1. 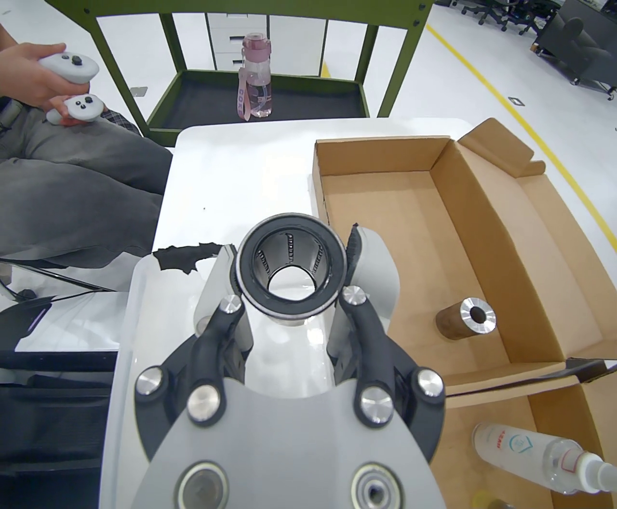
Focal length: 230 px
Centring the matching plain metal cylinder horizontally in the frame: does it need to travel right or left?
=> Left.
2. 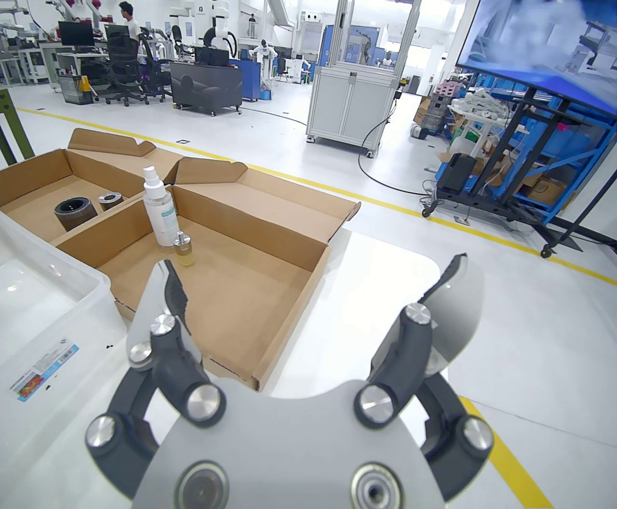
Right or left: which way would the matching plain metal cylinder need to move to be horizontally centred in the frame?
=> Right.
